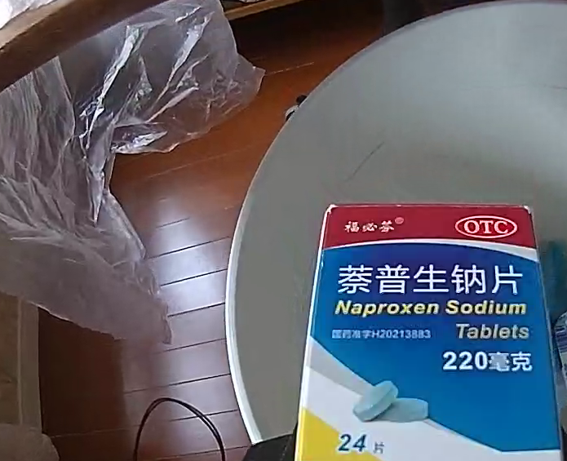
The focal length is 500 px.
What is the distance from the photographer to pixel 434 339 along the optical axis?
9.2 centimetres

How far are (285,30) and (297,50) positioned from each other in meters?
0.079

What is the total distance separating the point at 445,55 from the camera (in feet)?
0.705

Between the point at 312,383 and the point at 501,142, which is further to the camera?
the point at 501,142

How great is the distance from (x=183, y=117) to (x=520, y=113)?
18.51 inches

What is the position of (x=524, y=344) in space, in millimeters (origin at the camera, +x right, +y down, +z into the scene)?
(46, 22, 86)

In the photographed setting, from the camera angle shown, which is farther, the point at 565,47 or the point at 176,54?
the point at 176,54

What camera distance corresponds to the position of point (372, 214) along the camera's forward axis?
11.3 cm

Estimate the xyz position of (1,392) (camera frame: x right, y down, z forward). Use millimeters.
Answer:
(-636, 313, 923)

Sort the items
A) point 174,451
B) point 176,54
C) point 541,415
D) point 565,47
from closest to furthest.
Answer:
1. point 541,415
2. point 565,47
3. point 176,54
4. point 174,451

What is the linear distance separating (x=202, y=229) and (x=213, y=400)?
34.8cm

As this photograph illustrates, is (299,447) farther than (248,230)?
No

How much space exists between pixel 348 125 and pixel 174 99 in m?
0.425

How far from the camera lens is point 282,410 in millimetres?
199

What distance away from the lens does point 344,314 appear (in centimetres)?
10.0

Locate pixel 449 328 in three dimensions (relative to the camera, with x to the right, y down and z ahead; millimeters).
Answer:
(32, 19, 93)

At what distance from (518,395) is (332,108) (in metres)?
0.167

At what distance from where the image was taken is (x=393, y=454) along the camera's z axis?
0.263 feet

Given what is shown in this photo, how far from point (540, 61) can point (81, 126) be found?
1.736 feet

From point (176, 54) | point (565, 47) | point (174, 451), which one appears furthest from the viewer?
point (174, 451)

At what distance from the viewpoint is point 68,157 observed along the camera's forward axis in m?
0.550

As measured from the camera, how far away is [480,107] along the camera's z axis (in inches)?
9.33

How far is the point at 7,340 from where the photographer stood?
39.26 inches
